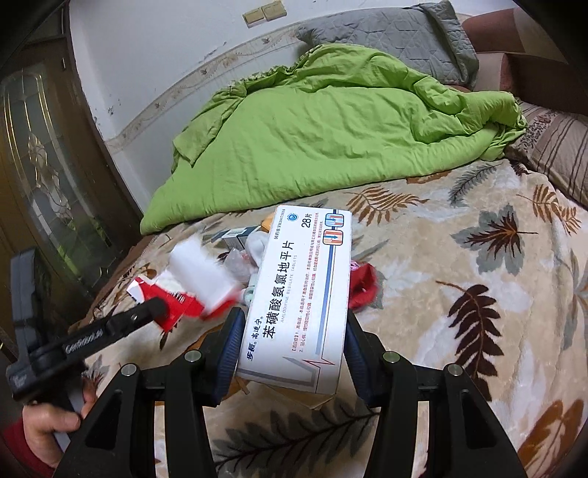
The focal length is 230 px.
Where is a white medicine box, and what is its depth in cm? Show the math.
Position in the image: (301, 294)
Opposite edges: (254, 291), (347, 304)
Apparent span = √((347 - 254)² + (304 - 291)²) = 94 px
Physical span ≈ 4.7 cm
Depth = focal length × physical span / apparent span = 230 × 4.7 / 94 = 11.5 cm
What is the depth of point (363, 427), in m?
0.127
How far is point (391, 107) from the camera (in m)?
0.469
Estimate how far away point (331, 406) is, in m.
0.150
